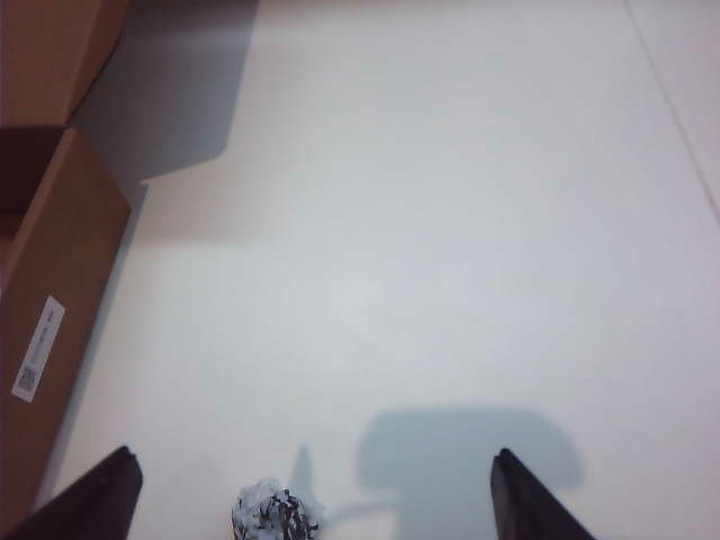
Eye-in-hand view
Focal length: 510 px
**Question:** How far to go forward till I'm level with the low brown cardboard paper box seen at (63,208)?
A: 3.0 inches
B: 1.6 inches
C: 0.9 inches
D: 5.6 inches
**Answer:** D

